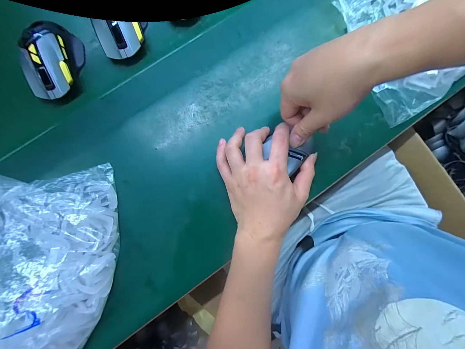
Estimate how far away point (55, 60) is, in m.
0.277
